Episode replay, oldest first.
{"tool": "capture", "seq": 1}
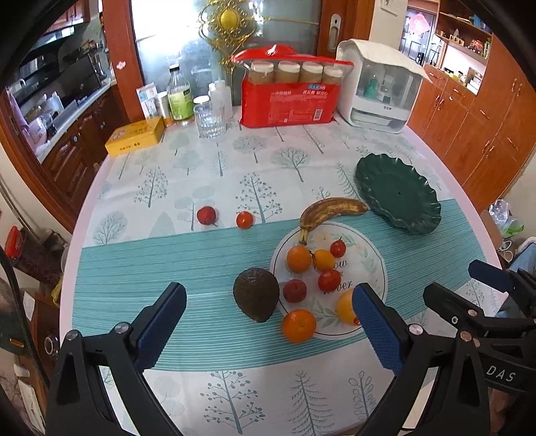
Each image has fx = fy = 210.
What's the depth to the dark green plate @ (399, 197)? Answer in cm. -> 40.0 cm
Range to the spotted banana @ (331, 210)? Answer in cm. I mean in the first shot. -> 34.7 cm
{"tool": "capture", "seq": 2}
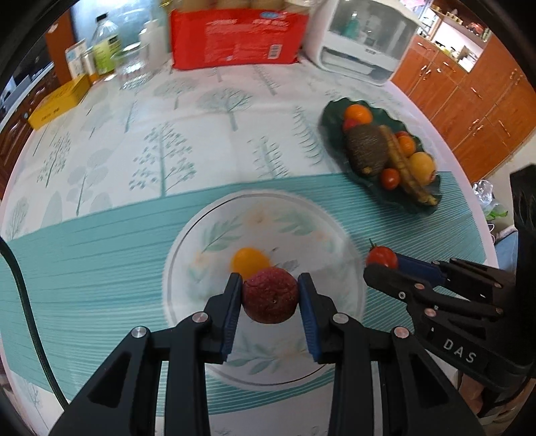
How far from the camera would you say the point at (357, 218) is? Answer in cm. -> 23.2 cm
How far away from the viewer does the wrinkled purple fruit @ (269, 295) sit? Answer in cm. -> 9.8 cm
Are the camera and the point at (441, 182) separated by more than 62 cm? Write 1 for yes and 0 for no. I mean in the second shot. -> 0
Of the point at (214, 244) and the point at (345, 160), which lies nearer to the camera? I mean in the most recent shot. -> The point at (214, 244)
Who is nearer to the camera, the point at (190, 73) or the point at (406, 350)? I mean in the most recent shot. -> The point at (406, 350)
